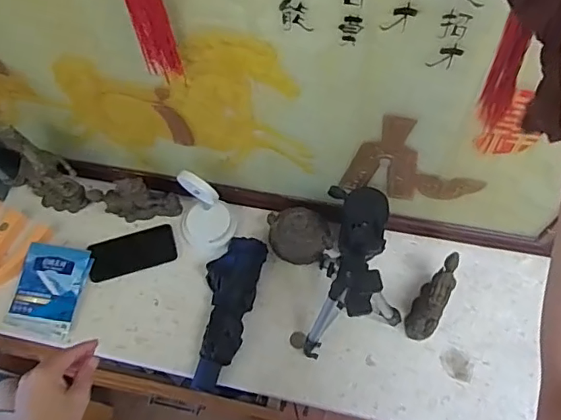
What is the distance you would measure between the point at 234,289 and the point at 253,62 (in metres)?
0.396

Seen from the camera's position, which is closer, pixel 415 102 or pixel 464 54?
pixel 464 54

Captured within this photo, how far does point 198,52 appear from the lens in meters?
0.652

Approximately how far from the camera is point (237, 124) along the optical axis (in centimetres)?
79.3

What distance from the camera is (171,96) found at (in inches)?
29.50

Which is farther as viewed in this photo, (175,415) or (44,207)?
(175,415)

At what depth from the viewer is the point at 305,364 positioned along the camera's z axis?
0.859 metres

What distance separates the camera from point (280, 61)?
0.640 m

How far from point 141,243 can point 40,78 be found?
34.2 cm

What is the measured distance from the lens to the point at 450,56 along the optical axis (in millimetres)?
573

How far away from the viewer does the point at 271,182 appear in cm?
91.6

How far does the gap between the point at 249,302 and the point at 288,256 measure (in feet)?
0.346

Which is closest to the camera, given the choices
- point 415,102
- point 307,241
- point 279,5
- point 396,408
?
point 279,5

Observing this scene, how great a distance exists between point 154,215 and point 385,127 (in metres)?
0.488

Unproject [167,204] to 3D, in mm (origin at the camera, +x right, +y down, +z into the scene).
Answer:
(-213, -10, 985)

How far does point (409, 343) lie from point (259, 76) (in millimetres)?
502

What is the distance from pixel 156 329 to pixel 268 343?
0.195 m

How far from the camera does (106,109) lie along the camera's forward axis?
33.16 inches

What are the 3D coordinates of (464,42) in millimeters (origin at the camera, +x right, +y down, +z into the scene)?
(195, -177, 553)

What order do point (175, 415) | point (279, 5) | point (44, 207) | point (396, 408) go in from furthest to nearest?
point (175, 415) > point (44, 207) > point (396, 408) > point (279, 5)

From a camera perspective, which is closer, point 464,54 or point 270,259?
point 464,54

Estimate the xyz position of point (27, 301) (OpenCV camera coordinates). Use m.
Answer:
(-0.435, 0.158, 0.897)

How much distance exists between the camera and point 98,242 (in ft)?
3.252
